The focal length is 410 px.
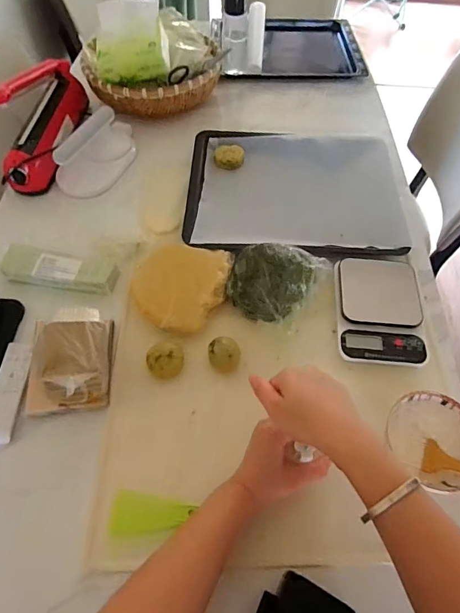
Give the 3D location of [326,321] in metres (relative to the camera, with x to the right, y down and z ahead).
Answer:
(0.153, 0.024, 0.640)

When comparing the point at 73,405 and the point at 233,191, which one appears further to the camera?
the point at 233,191

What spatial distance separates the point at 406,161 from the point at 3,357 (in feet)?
4.538

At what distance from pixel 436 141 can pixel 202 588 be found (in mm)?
1133

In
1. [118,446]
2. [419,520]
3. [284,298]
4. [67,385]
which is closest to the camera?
[419,520]

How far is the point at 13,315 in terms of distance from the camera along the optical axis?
62.4cm

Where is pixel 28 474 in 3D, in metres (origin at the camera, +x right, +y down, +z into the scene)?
(-0.256, 0.213, 0.537)

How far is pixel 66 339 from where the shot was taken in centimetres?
51.1

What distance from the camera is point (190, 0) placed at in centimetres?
165.4

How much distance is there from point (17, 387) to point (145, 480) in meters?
0.220

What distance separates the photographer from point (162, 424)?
0.560 meters

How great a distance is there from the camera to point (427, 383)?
22.64 inches

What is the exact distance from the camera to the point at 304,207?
2.536 ft

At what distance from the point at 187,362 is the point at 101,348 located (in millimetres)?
123

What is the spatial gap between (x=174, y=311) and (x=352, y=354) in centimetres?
26.9

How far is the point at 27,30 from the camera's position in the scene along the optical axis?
1.198 m

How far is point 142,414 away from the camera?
0.560 metres

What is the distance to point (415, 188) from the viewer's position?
1210 mm

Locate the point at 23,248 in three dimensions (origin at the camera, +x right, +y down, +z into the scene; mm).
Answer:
(-341, -97, 677)

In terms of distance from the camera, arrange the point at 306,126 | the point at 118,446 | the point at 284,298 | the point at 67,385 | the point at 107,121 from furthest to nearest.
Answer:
the point at 306,126
the point at 107,121
the point at 284,298
the point at 118,446
the point at 67,385

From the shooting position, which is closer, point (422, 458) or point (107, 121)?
point (422, 458)

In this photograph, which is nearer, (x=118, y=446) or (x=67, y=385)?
(x=67, y=385)

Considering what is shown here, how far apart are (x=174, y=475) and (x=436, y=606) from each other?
32.8cm
